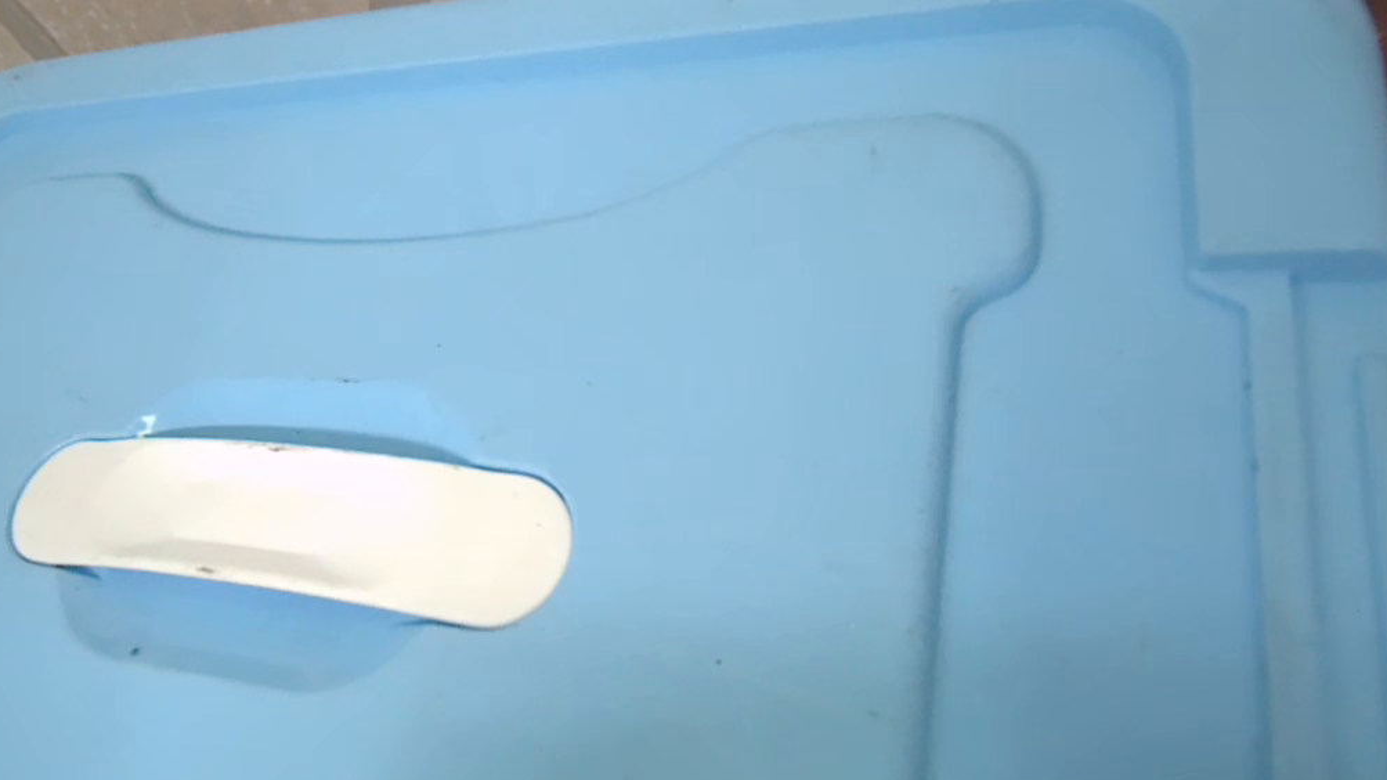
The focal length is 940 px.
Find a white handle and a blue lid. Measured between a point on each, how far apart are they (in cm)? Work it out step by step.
White handle: at (405, 535), depth ≈ 14.9 cm
Blue lid: at (903, 264), depth ≈ 14.5 cm
Offset across the image ≈ 8.7 cm
Depth offset = 14.9 − 14.5 = 0.4 cm
Distance = √(offset across the image² + depth offset²) = √(8.7² + 0.4²) = 8.7 cm
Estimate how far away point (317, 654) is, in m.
0.15
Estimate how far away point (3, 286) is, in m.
0.22
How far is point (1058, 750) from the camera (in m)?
0.11
